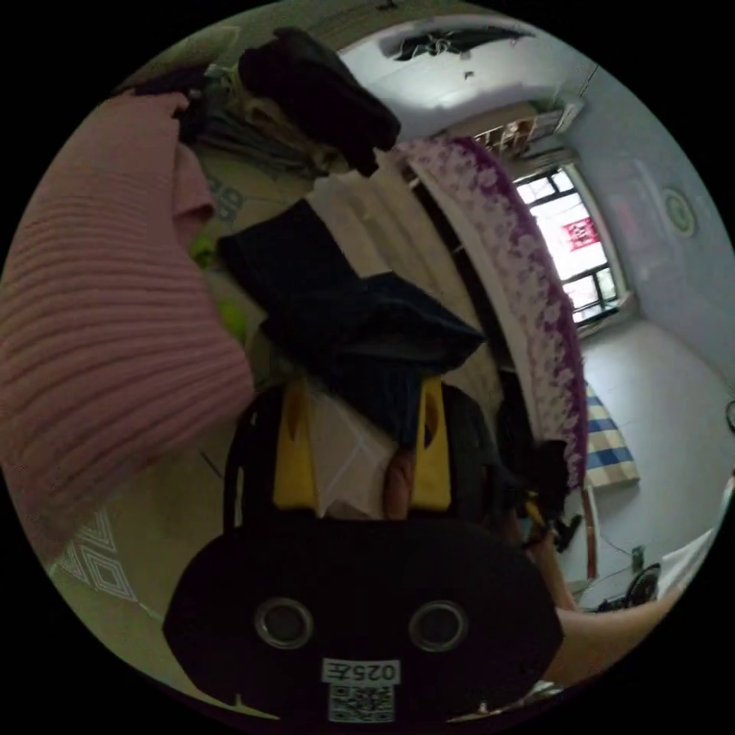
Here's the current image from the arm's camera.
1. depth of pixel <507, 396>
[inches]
48.6 in
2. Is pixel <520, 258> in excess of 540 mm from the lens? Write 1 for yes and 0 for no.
1
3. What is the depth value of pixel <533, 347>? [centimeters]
93.3 cm
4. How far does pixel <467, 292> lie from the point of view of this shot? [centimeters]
103.9 cm
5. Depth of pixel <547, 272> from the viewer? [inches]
29.9 in
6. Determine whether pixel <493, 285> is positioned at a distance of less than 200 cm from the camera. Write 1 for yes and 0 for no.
1
